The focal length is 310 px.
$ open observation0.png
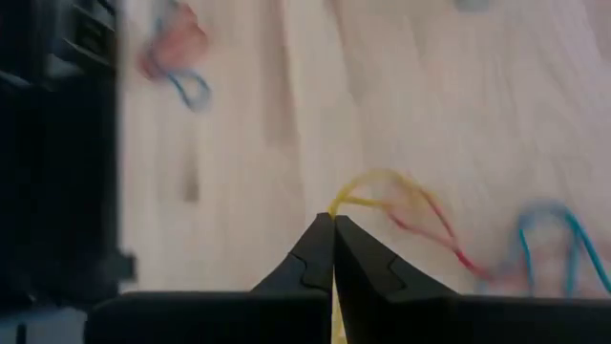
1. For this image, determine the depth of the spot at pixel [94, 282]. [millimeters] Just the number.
560
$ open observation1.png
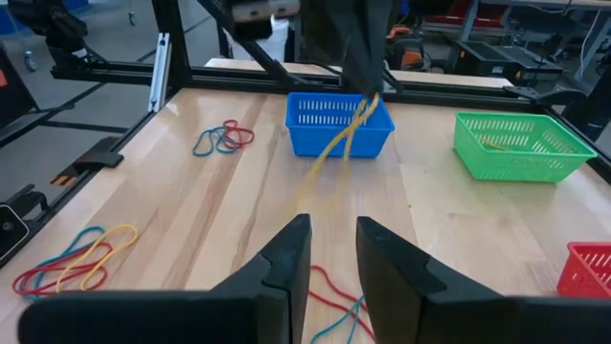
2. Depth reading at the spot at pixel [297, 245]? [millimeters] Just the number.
79
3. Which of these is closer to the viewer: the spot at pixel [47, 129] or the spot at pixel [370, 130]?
spot at pixel [370, 130]
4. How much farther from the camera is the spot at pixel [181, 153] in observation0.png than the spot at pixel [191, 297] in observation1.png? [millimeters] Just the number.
237
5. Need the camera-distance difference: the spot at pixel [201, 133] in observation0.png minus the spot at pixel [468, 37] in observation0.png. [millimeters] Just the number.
67
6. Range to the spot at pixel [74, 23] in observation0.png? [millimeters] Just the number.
278
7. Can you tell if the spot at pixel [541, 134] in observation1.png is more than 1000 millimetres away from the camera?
no
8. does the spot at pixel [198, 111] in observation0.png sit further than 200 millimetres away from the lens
yes
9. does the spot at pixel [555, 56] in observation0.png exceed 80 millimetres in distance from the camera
yes
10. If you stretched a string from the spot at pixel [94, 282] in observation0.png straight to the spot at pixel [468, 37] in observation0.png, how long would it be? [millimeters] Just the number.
676
